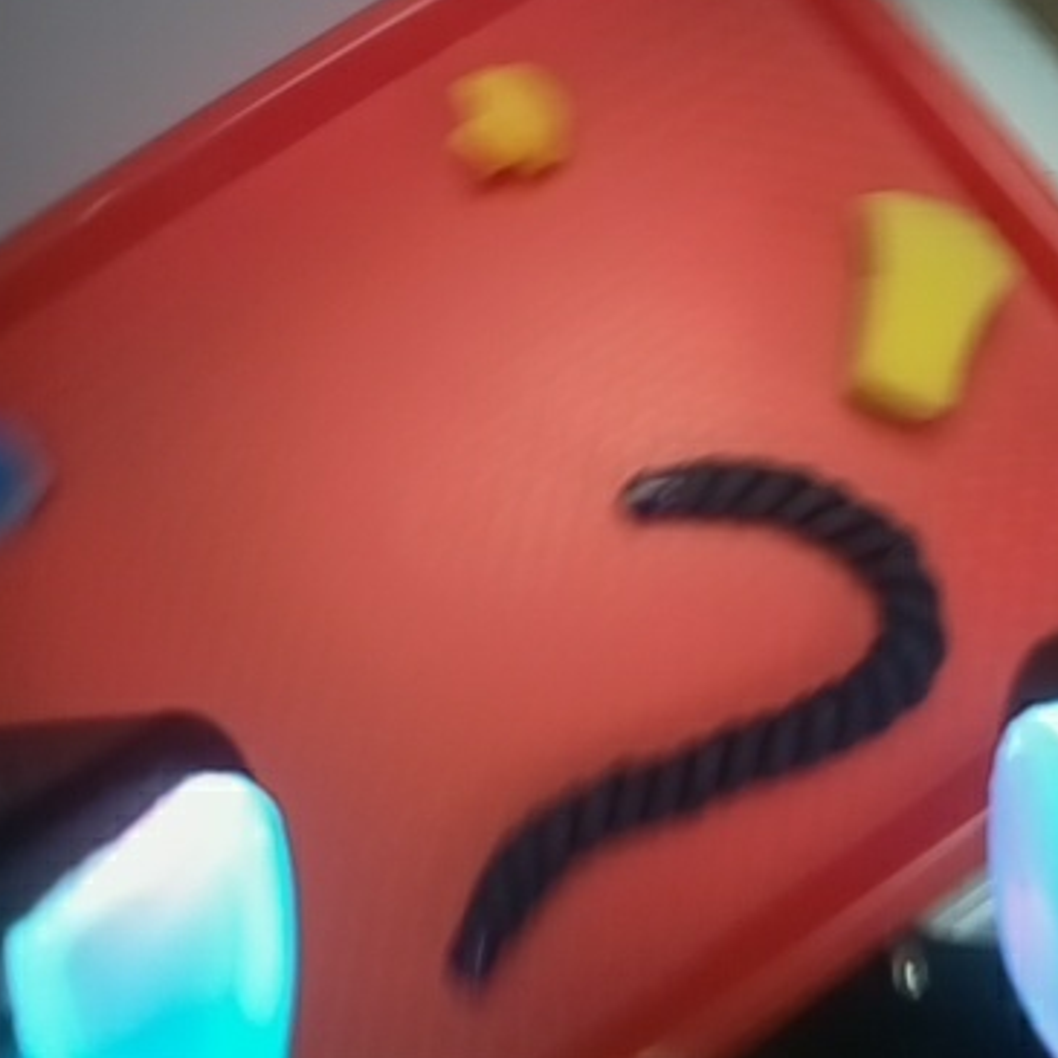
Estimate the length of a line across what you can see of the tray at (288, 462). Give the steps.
Real size ≈ 31.0 cm
Edges: (169, 131), (813, 989)
Size in pixels = √((813 - 169)² + (989 - 131)²) = 1073 px
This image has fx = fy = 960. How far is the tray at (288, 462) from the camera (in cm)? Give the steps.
Depth = focal length · real size / size in pixels = 960 · 31.0 / 1073 = 27.7 cm
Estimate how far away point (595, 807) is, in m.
0.26
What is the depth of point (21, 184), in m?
0.29
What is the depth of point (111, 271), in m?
0.30
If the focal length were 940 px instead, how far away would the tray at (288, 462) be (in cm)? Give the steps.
Depth = focal length · real size / size in pixels = 940 · 31.0 / 1073 = 27.2 cm
